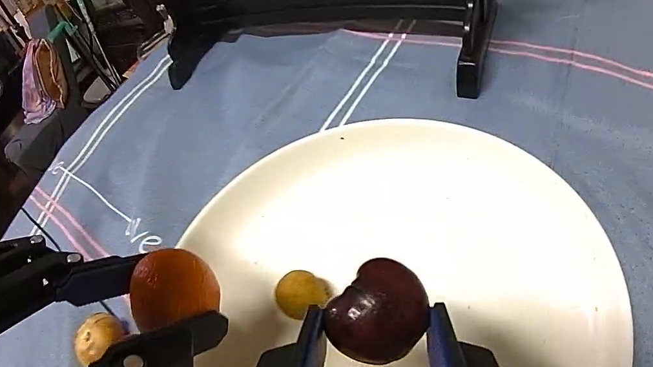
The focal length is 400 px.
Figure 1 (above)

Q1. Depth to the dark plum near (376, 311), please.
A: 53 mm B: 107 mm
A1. B

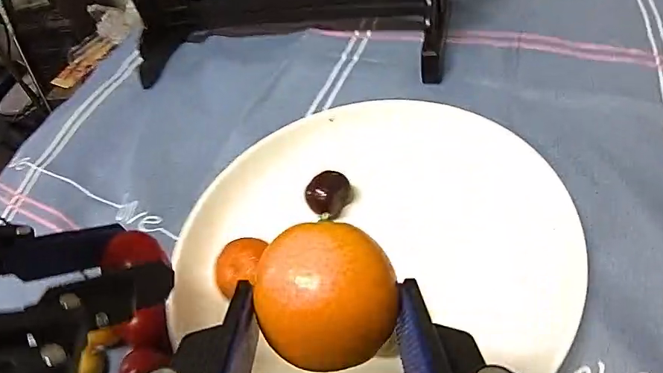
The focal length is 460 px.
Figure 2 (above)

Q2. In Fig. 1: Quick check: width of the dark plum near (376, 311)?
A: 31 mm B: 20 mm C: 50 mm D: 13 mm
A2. A

